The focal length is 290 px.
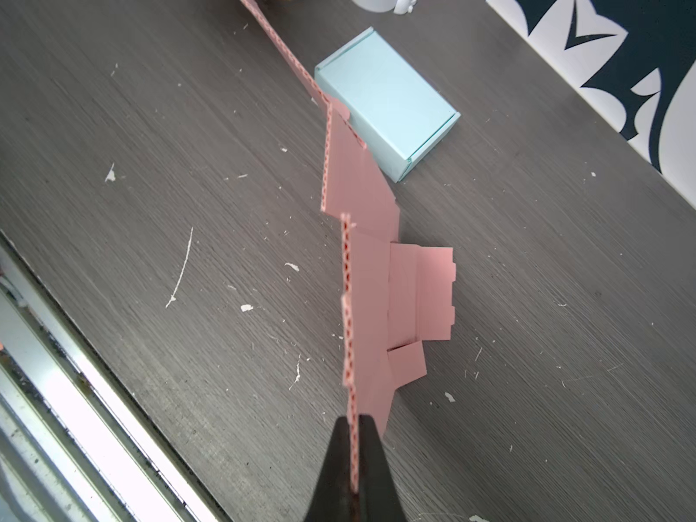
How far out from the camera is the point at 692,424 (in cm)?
34.9

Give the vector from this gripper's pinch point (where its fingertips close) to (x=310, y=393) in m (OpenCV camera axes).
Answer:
(-0.037, 0.069, 0.191)

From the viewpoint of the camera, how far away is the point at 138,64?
0.348 meters

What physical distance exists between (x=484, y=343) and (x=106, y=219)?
41.7cm

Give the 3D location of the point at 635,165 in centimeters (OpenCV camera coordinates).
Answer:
(45.6, -14.0, 45.3)

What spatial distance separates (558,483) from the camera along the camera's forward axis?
302 millimetres

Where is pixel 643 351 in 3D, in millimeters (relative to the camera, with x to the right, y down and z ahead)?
(379, 108, 364)

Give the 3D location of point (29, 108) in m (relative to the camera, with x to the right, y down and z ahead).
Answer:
(-0.331, -0.149, 0.313)

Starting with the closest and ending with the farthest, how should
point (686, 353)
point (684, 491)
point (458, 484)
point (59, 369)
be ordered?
point (59, 369)
point (458, 484)
point (684, 491)
point (686, 353)

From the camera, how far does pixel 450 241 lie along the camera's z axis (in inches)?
14.07

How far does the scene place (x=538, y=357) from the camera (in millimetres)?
336

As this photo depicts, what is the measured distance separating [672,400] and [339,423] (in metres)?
0.500

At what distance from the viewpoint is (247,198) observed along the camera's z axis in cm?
32.6

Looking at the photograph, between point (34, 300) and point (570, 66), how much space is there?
778 millimetres

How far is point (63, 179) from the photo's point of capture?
0.984ft

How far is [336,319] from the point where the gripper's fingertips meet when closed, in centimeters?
21.4

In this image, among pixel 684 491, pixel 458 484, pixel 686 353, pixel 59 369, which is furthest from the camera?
pixel 686 353

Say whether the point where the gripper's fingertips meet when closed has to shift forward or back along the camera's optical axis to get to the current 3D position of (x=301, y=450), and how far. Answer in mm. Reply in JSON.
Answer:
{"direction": "forward", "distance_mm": 176}

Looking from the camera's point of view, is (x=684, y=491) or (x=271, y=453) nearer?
(x=271, y=453)

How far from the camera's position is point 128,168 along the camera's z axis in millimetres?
313

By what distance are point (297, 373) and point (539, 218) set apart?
0.362m

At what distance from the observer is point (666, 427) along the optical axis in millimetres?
341

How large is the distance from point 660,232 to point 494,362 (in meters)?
0.349

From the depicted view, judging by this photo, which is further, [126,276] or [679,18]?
[679,18]

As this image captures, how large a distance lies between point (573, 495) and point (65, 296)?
0.538 metres

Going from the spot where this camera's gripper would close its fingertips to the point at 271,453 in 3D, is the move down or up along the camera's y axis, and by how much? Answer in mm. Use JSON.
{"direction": "down", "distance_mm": 113}

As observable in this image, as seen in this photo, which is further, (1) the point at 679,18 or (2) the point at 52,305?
(1) the point at 679,18
